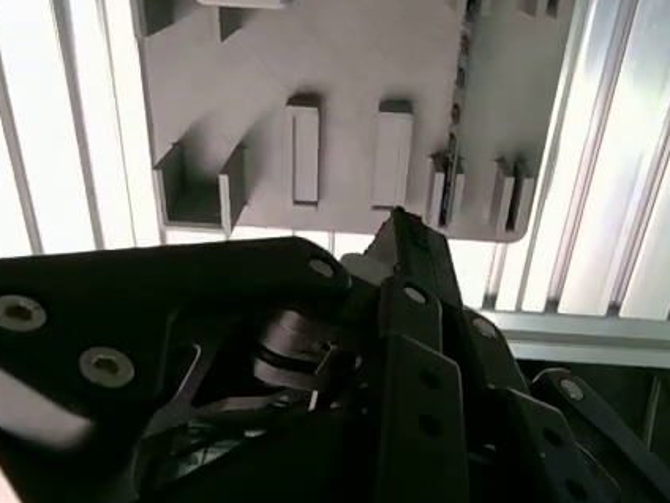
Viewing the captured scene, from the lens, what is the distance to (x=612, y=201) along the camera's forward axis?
13.80 inches

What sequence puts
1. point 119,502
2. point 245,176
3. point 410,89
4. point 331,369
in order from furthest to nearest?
point 245,176 → point 410,89 → point 331,369 → point 119,502

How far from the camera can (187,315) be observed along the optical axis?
0.312 ft

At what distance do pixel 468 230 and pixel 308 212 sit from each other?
9.2 centimetres

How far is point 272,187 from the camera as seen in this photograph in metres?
0.355

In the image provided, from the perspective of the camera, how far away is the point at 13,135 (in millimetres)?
358

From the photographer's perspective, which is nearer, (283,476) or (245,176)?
(283,476)

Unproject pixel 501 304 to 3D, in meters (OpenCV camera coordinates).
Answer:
(0.105, 0.033, 0.387)

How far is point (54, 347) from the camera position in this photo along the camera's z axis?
0.077 metres

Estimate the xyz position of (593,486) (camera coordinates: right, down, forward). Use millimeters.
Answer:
(37, 34, 87)

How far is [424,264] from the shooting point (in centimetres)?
14.8

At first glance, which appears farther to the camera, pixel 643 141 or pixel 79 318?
pixel 643 141

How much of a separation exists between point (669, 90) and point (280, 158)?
207mm

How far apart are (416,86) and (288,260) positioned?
0.230m

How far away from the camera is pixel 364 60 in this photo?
12.56 inches

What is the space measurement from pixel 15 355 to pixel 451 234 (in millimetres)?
308

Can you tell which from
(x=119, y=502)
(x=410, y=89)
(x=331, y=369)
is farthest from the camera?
(x=410, y=89)

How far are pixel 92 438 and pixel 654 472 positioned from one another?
9.2cm

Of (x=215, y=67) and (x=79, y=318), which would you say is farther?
(x=215, y=67)

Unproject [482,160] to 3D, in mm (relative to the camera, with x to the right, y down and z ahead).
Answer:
(80, -49, 338)

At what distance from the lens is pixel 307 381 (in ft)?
0.365

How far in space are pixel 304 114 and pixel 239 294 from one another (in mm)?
233

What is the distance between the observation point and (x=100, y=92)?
0.344 meters
